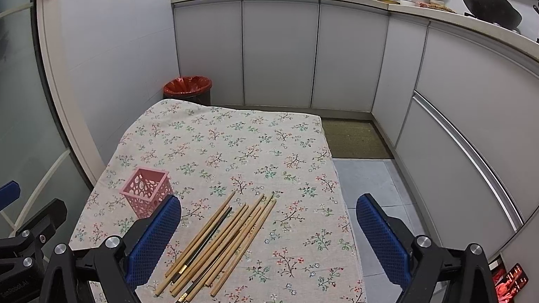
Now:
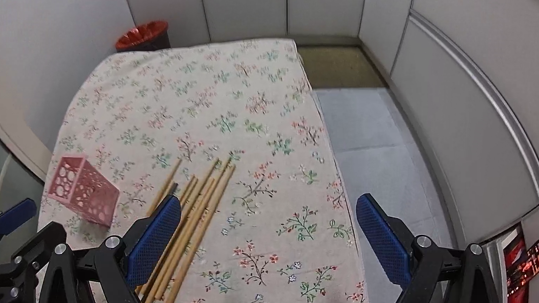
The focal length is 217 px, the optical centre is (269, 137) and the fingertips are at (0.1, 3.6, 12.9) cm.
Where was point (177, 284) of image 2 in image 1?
[225, 275]
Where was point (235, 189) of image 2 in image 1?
[275, 215]
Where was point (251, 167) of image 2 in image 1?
[287, 203]
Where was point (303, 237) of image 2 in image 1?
[321, 248]
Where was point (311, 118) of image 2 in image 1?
[330, 175]
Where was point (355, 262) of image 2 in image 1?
[356, 267]
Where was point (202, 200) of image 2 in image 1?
[251, 220]
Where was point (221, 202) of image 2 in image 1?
[265, 223]
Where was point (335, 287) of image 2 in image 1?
[342, 281]
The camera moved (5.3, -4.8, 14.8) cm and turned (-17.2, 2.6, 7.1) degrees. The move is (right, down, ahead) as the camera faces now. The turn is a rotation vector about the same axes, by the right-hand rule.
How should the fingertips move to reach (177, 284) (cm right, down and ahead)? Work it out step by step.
Same point in image 1: (225, 275)
Lens distortion: too large to triangulate
Estimated depth ~ 21.0 cm
Right of the camera ~ -11.8 cm
Down from the camera ~ 18.8 cm
Offset = (right, down, depth) - fingertips = (-11.8, 18.8, 21.0) - (0.1, 3.6, 12.9) = (-11.9, 15.2, 8.1) cm
Is that point where the fingertips would close? no
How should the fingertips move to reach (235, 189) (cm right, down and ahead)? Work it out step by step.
Same point in image 1: (275, 215)
Lens distortion: too large to triangulate
Estimated depth ~ 29.7 cm
Right of the camera ~ -4.9 cm
Down from the camera ~ 7.3 cm
Offset = (right, down, depth) - fingertips = (-4.9, 7.3, 29.7) - (0.1, 3.6, 12.9) = (-5.0, 3.7, 16.8) cm
Is that point where the fingertips would close? no
